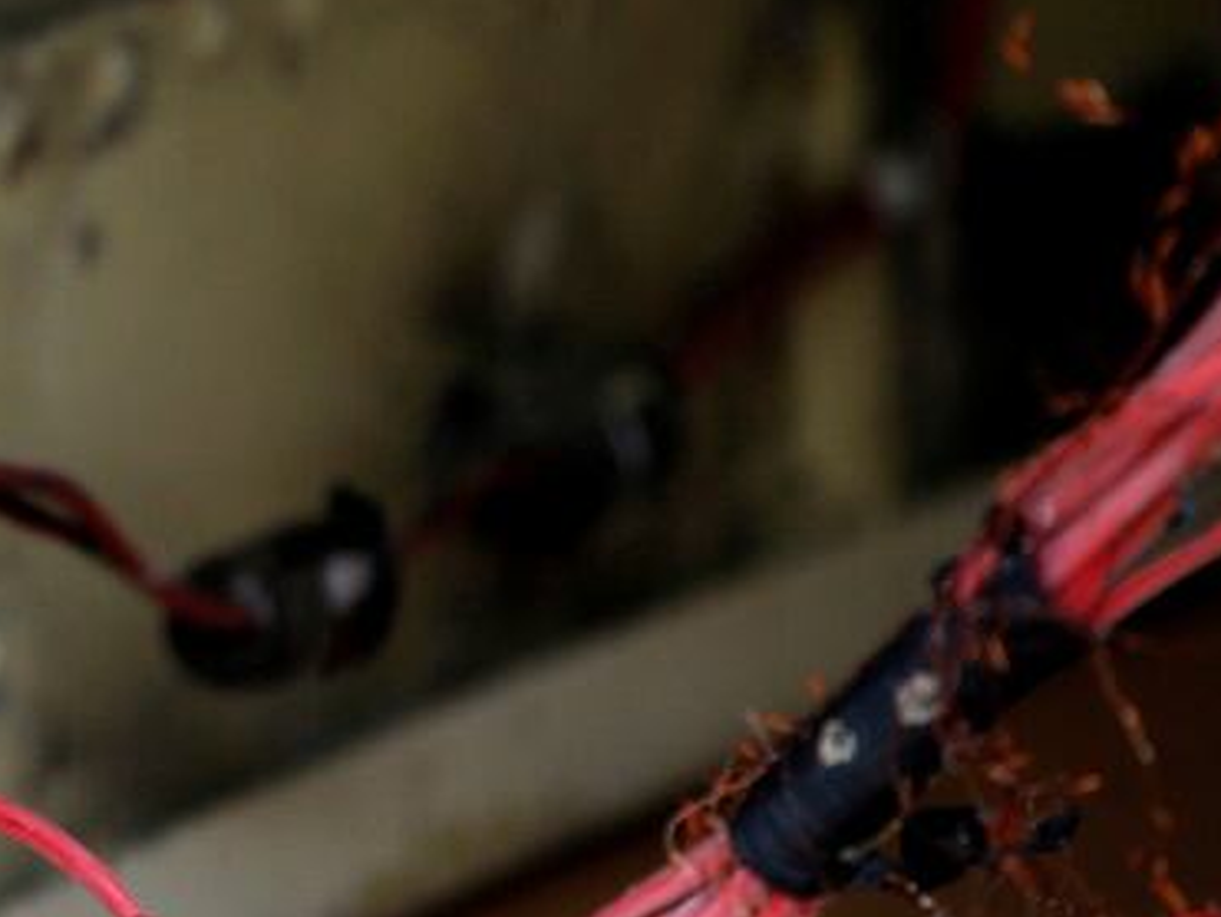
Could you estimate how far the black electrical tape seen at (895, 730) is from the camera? 28.8 inches
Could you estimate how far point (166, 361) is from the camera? 40.5 inches
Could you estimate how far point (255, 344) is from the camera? 41.3 inches
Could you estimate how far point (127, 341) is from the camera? 40.1 inches
